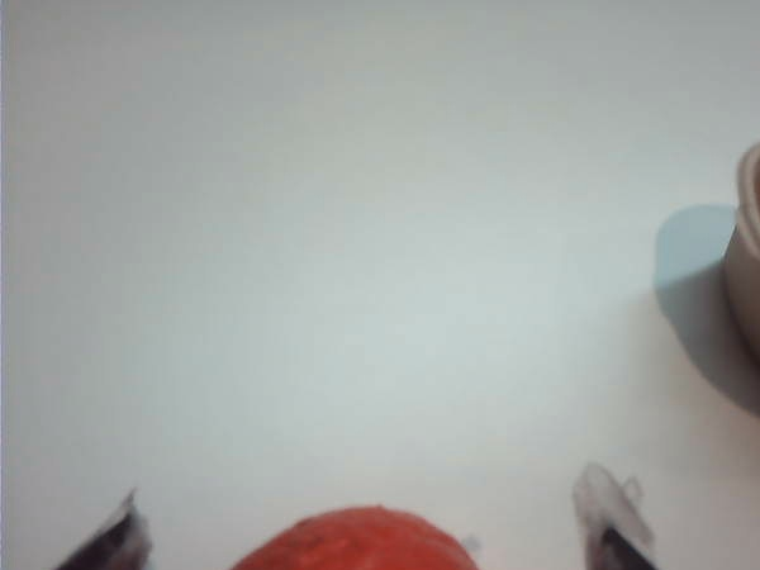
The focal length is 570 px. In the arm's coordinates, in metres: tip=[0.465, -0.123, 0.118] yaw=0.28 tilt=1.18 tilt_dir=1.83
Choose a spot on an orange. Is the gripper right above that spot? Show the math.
Orange: at (356, 563)
Going straight down, the gripper lands at: (361, 564)
Error right in the picture ≈ -0.001 m
Error up in the picture ≈ 0.000 m
Picture right, in the arm's axes = (cos(yaw), sin(yaw)) = (cos(0.28), sin(0.28)) = (0.961, 0.276)
Picture up, in the arm's axes = (-sin(yaw), cos(yaw)) = (-0.276, 0.961)
Move = error right × picture right + error up × picture up = -0.001 × (0.961, 0.276) + 0.000 × (-0.276, 0.961) = (-0.001, 0.000) m
New position = tip + move = (0.465, -0.123) + (-0.001, 0.000) = (0.464, -0.123) m
Length of the move = √((-0.001)² + 0.000²) = 0.001 m
Lined up (within 0.02 m)? 0.001 < 0.02, so yes
